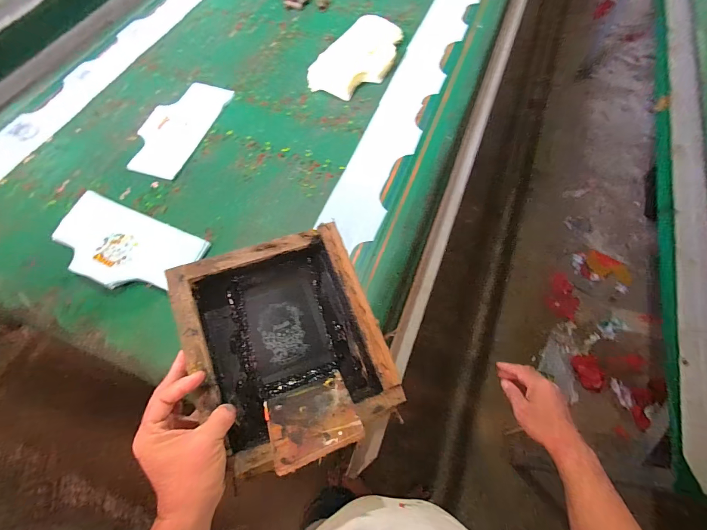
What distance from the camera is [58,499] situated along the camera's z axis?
1326 mm

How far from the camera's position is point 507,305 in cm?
165.1

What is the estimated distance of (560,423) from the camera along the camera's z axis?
1.651ft

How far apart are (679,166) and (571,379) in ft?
3.235

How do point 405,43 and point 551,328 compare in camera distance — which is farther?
point 551,328

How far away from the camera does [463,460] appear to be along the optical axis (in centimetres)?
141.4

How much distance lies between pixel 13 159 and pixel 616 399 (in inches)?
87.51

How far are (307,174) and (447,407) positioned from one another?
1.197 metres

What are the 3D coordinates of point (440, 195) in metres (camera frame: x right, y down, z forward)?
(0.208, -0.165, 0.803)

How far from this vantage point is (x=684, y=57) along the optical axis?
1069 mm

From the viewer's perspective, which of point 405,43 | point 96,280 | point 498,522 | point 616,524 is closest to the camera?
point 616,524

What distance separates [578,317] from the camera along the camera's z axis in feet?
5.526

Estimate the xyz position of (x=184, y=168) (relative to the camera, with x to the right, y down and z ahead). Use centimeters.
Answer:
(-42.7, -24.5, 85.1)

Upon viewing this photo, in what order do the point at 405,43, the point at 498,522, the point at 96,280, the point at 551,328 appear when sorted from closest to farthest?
the point at 96,280 < the point at 405,43 < the point at 498,522 < the point at 551,328

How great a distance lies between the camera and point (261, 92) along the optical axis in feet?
3.209

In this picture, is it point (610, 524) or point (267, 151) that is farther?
point (267, 151)

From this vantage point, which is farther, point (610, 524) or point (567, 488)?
point (567, 488)

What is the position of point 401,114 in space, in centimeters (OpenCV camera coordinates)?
(13.2, -41.3, 91.9)

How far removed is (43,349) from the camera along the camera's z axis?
1.663 m

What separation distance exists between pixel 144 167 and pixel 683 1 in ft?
6.295

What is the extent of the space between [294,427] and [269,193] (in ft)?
1.881

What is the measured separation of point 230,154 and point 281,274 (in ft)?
1.731

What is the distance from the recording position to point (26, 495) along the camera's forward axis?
1.303 meters
